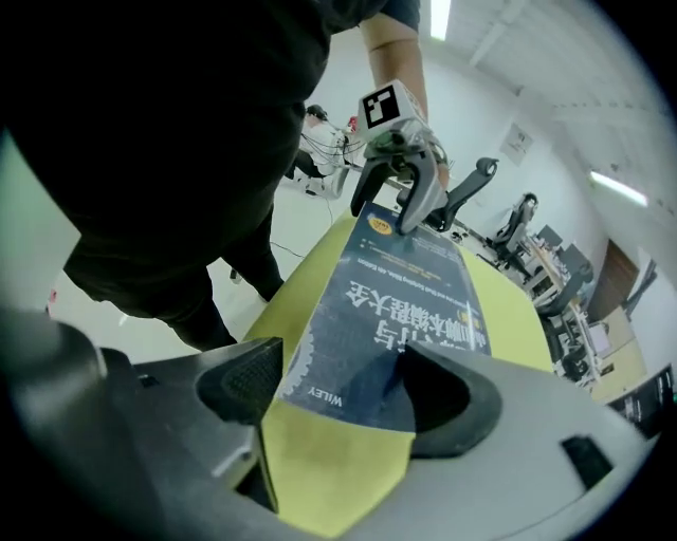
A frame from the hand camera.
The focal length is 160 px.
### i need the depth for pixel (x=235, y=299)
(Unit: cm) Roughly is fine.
Approx. 84 centimeters

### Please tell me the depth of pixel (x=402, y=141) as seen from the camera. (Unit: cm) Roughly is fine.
Approx. 17 centimeters

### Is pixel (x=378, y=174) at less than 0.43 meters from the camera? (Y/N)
Y

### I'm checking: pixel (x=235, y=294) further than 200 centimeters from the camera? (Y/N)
N

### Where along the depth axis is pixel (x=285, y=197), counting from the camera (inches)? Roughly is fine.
Approx. 65 inches

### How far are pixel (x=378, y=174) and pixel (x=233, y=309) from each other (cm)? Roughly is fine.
Approx. 98 centimeters

